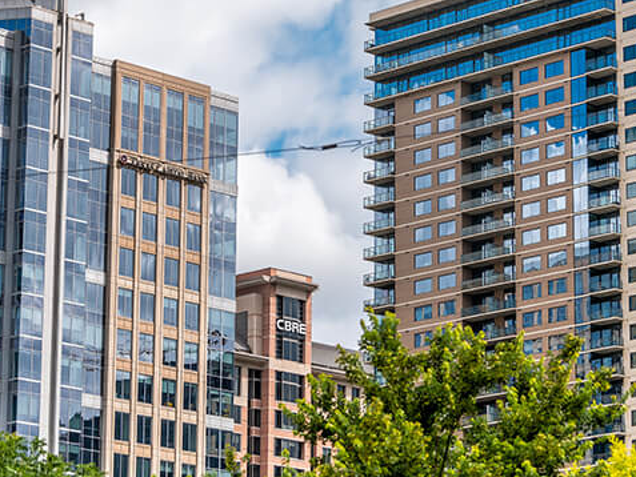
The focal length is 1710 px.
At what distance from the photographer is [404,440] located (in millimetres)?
31275

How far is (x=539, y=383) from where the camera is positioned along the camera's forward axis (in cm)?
3328

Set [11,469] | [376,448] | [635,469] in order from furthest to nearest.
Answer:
[635,469]
[11,469]
[376,448]

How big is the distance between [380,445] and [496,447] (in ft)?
8.53

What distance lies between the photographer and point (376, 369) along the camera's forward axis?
3462cm

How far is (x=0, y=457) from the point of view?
4504 cm

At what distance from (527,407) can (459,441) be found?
5.87 ft

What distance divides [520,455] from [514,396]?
1723 millimetres

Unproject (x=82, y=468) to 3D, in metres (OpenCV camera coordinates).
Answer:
(-6.72, 6.55, 49.00)

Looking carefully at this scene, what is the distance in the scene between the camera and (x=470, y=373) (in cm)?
3296

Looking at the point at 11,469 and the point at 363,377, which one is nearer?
the point at 363,377

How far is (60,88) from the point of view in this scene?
69.2 meters

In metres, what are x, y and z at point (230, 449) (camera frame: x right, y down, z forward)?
(-1.87, 4.51, 36.60)

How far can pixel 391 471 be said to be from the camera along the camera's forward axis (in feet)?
103

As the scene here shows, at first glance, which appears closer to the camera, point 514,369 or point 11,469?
point 514,369

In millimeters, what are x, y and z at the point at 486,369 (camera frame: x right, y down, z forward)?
(3253, 2542, 33076)

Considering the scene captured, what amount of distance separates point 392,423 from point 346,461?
46.2 inches

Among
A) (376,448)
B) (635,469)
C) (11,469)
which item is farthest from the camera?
(635,469)

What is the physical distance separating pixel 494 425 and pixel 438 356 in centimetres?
241

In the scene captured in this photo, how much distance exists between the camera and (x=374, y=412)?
3217cm

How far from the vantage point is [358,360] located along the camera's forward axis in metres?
34.9

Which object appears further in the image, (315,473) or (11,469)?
(11,469)

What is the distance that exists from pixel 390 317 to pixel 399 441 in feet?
10.6
